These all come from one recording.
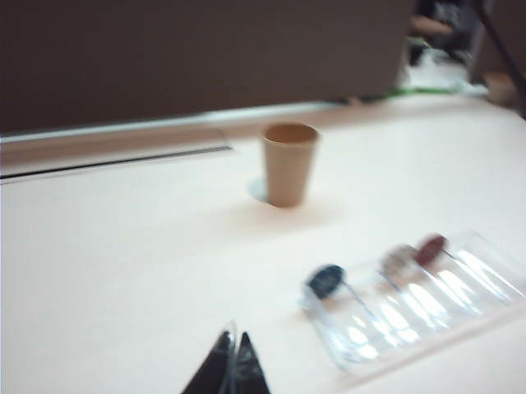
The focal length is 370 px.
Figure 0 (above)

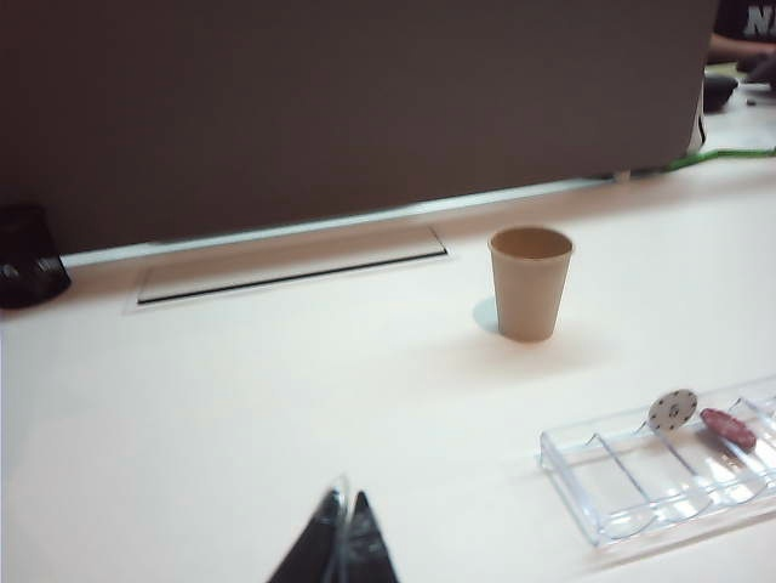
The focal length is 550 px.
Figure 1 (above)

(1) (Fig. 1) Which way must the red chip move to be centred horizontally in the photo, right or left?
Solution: left
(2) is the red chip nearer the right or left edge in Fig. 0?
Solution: right
